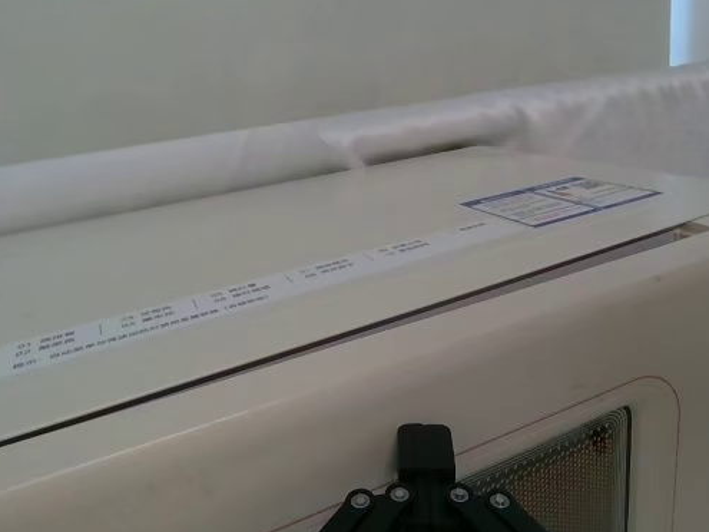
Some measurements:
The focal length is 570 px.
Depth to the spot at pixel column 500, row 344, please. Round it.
18 cm.
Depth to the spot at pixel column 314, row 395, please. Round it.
17 cm.
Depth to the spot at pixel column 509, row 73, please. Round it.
67 cm.
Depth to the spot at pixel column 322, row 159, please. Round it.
46 cm.
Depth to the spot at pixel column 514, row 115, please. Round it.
53 cm.
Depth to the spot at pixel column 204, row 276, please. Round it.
26 cm.
